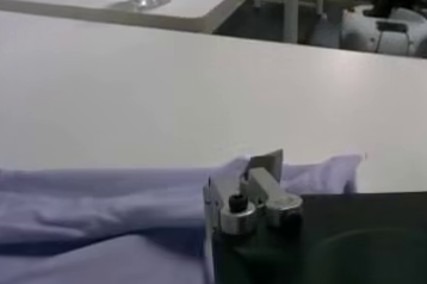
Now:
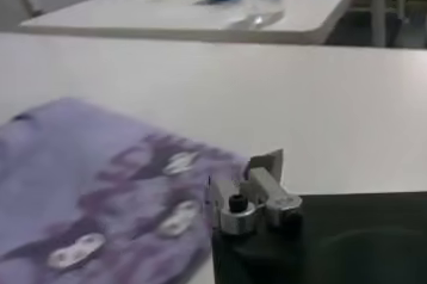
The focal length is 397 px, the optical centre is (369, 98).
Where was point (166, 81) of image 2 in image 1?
[23, 57]
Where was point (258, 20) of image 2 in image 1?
[142, 3]
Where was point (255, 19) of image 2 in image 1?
[140, 1]
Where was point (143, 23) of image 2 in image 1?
out of view
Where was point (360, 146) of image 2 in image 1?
[214, 127]
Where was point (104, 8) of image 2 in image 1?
out of view
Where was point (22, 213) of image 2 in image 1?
out of view
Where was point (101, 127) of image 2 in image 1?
out of view
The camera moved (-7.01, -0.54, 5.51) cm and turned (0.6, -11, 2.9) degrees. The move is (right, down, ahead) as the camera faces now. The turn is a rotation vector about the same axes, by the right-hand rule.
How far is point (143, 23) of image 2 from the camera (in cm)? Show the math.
Match in image 1: out of view, so can't triangulate
Depth by eye ≈ 72.6 cm
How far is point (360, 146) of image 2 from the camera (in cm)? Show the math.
Match in image 1: (214, 127)
Lens distortion: small
Without the rotation = (214, 127) rotated by (-0.6, 11, -2.9) degrees = (298, 135)
Disparity in x = 298 - 360 = -62 px
Pixels from centre = 298 - 369 = -71 px
Depth = (focal length × move right - pixels from centre × move ahead) / disparity = (397 × (-7.01) - (-71) × 5.51) / (-62) = (-2782.97 - (-391.21)) / (-62) = -2391.76 / (-62) = 38.6 cm
